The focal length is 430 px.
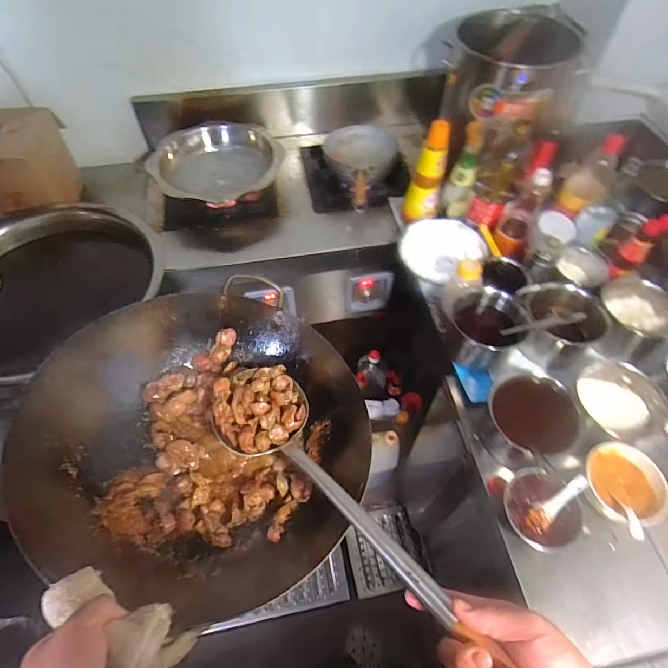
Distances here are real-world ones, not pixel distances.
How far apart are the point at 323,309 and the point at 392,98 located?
0.824m

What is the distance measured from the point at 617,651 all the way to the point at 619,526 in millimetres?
182

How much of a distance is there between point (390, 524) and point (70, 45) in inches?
68.49

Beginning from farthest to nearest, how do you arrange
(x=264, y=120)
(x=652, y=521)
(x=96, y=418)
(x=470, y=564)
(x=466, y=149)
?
(x=264, y=120) > (x=470, y=564) > (x=466, y=149) > (x=652, y=521) > (x=96, y=418)

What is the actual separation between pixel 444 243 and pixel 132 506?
865 mm

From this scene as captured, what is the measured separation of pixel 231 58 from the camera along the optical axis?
1.360 metres

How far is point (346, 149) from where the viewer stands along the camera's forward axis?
1268mm

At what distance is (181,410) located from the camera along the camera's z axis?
2.100ft

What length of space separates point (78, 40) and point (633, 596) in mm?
1748

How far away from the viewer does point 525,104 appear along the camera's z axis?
110.2cm

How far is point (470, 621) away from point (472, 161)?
0.921 metres

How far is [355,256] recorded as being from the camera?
1180mm

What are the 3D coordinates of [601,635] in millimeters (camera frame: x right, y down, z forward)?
(413, 467, 671)

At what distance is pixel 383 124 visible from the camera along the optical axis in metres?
1.425

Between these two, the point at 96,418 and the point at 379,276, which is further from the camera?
the point at 379,276

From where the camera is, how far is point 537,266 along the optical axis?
968 millimetres

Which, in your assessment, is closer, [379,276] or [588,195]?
[588,195]

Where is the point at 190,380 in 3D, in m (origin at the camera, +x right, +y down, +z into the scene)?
(-0.220, 0.072, 0.666)

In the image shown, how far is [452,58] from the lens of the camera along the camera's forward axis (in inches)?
46.19

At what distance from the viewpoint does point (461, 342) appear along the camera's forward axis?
0.898m

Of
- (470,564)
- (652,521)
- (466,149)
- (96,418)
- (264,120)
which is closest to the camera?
(96,418)

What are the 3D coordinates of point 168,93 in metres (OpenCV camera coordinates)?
(-0.510, -0.741, 1.338)

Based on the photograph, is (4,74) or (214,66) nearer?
(4,74)
